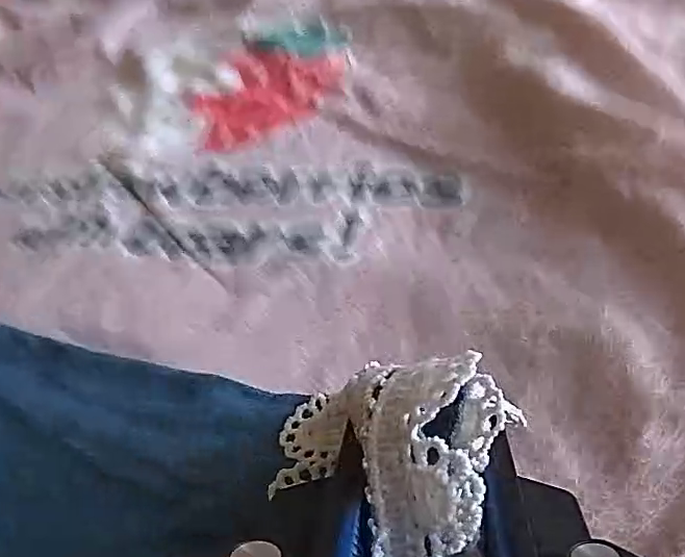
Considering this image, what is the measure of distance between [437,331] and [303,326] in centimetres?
4.5

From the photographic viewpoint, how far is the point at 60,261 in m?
0.268

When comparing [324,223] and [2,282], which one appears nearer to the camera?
[324,223]

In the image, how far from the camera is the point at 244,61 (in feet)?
1.115

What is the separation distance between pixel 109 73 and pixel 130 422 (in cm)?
29.3

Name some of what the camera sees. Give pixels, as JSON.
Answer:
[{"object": "white lace hem", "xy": [419, 505]}]

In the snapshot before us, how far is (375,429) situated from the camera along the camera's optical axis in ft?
0.346

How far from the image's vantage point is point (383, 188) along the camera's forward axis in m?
0.246

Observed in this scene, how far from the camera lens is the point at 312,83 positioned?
31.1 cm

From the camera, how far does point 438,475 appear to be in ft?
0.318

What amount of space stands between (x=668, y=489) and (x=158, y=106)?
0.307 meters

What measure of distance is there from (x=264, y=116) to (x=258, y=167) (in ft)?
0.130

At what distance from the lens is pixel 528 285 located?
0.189 m

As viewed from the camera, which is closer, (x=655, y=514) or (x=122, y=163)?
(x=655, y=514)

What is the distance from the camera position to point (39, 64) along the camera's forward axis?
44.5cm

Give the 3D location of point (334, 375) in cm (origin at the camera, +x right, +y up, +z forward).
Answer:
(-0.3, -2.9, 19.0)

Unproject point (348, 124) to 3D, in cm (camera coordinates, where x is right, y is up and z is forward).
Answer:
(0.2, 6.9, 28.2)
